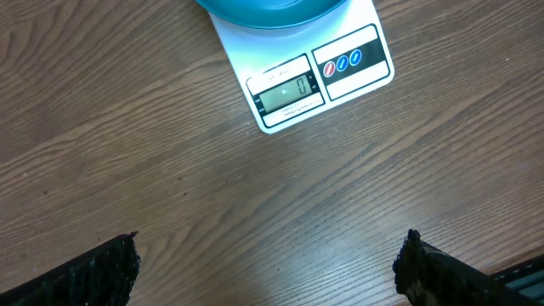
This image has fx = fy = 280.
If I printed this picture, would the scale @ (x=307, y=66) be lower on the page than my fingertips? No
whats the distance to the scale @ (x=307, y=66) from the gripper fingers About 8.9 inches
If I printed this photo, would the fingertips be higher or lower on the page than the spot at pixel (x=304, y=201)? Lower
